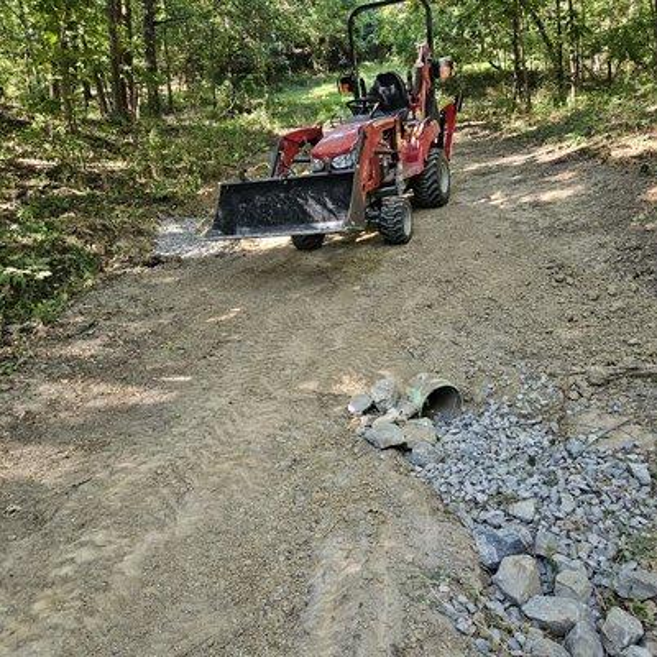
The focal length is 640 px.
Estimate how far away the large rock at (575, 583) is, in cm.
311.7
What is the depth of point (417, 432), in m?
4.293
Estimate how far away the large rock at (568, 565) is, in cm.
326.3
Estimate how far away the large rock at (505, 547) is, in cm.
337.3
